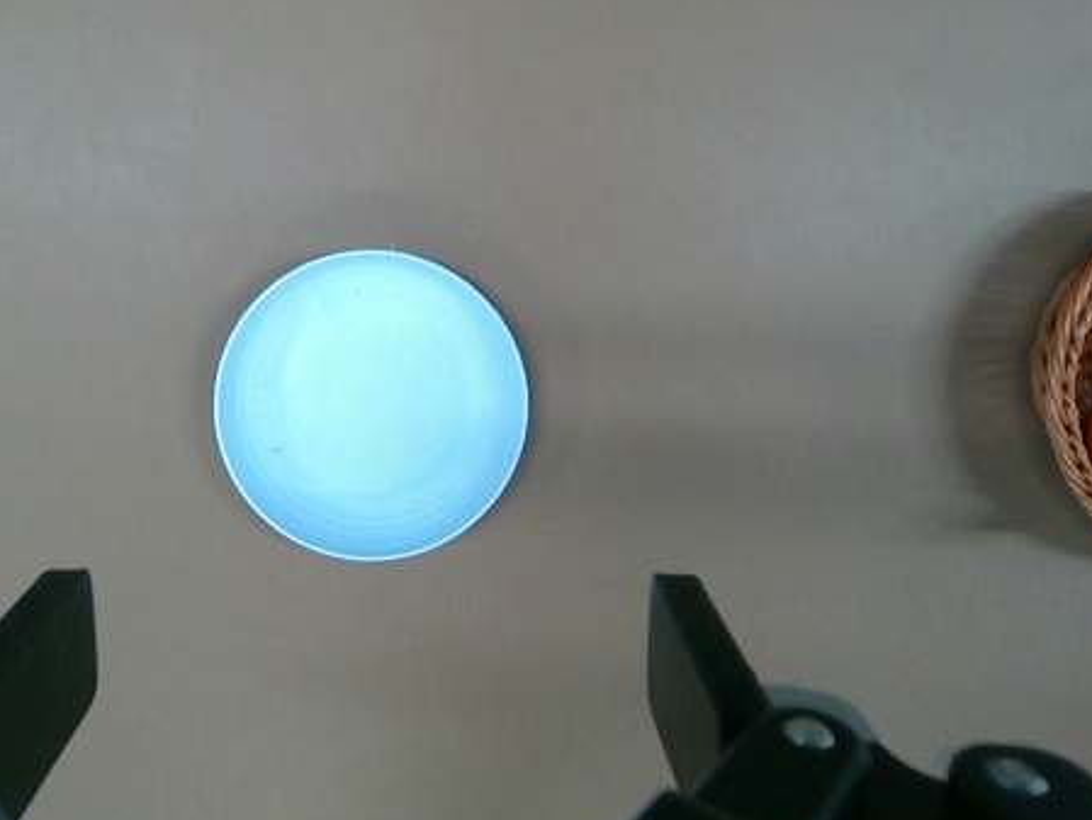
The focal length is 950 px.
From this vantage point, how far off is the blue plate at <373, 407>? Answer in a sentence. Looking through the camera, the blue plate at <373, 407> is about 61.0 cm away.
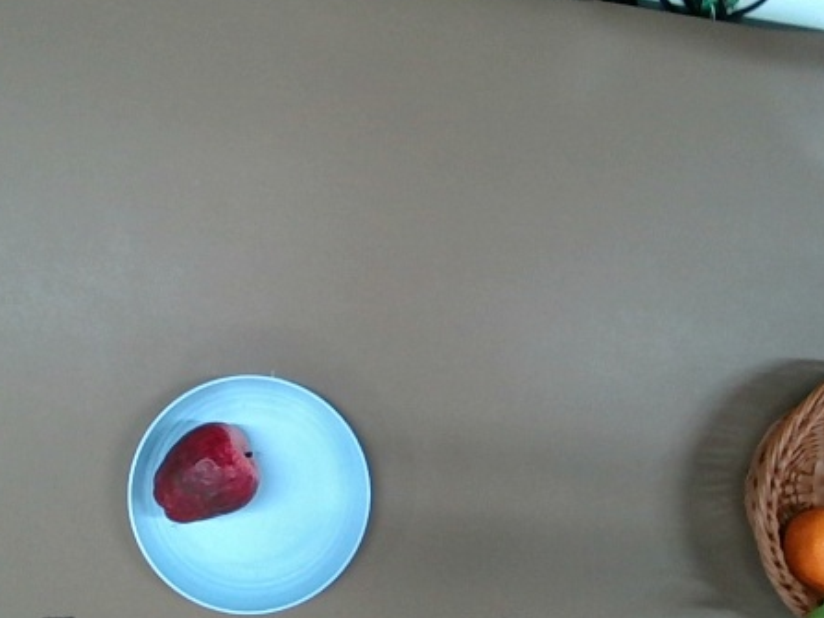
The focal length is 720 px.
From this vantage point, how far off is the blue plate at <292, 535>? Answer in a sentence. Looking through the camera, the blue plate at <292, 535> is about 60.4 cm away.
